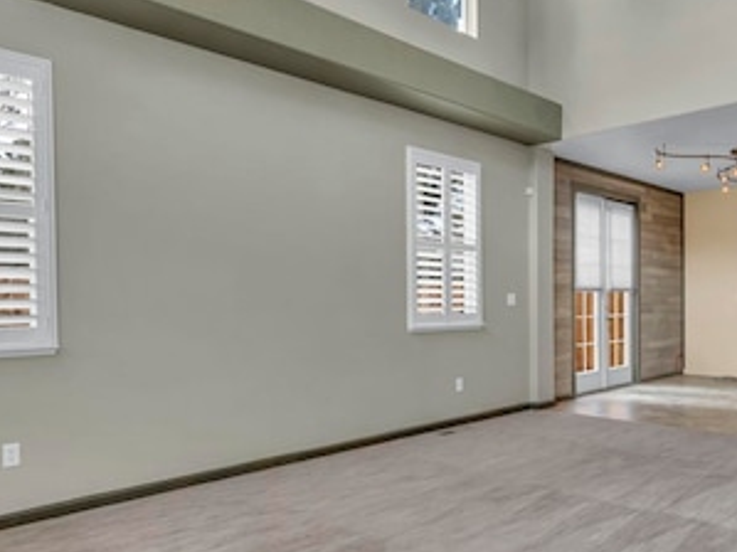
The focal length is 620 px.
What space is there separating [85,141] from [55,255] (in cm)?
69

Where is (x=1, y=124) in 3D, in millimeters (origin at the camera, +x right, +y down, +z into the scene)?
(-1890, -782, 3689)

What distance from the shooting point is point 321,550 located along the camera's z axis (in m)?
2.93

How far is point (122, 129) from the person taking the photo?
408cm

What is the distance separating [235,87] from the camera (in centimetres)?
456

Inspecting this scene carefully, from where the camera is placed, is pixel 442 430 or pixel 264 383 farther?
pixel 442 430

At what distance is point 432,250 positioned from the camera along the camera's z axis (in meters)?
5.71

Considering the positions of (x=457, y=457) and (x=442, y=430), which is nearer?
(x=457, y=457)

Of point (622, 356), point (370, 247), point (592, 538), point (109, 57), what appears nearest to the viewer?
point (592, 538)

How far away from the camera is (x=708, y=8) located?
5105 mm

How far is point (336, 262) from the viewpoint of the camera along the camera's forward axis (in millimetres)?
5023

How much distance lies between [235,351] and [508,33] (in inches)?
171

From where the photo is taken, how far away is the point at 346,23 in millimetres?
4697

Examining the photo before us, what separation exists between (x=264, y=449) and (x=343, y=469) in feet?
1.95

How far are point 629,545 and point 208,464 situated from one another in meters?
2.77

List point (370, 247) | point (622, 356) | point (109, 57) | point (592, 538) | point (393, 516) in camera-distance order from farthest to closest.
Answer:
point (622, 356)
point (370, 247)
point (109, 57)
point (393, 516)
point (592, 538)

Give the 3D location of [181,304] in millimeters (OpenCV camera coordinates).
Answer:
(-1161, 203, 4241)

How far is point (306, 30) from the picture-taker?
450 centimetres

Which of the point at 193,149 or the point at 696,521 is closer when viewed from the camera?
the point at 696,521

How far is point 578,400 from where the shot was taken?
6893mm

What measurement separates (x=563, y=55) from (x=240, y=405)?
4.66 m

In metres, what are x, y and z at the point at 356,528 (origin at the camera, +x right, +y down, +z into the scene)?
(-0.04, 1.32, 3.19)

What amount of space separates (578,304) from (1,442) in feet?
19.3
